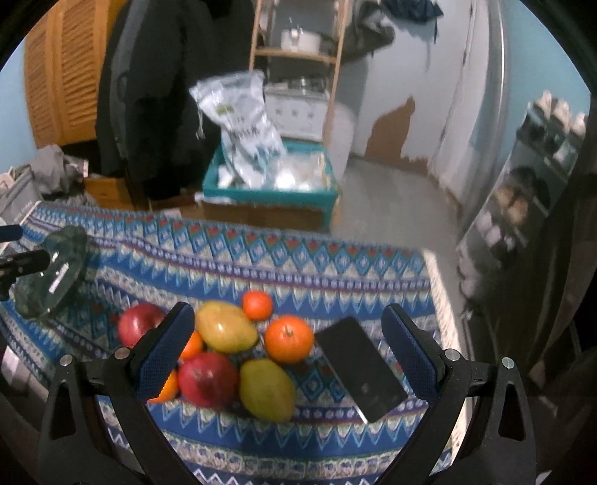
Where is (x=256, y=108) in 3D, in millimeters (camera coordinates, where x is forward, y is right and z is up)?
(596, -95, 393)

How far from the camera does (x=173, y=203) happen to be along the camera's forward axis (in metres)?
0.81

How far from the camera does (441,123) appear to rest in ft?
4.20

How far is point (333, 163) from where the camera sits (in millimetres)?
1186

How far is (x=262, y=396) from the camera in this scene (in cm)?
19.8

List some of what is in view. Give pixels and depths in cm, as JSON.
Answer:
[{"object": "black phone", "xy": [360, 368], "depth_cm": 26.7}]

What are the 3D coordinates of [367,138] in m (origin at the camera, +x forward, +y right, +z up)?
(1.496, 0.574, 0.746)

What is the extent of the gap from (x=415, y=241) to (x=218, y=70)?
1.11 meters

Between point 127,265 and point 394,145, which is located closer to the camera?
point 127,265

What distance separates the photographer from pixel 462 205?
1.28 m

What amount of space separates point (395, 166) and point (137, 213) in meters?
1.75

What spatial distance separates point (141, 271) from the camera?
1.078 ft

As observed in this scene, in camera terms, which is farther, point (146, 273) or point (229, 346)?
point (146, 273)

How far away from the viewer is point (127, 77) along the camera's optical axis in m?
0.41

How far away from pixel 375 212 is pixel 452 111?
110.1 cm

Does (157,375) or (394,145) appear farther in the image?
(394,145)

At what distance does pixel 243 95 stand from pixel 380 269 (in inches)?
22.67

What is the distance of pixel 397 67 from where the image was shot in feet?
3.49
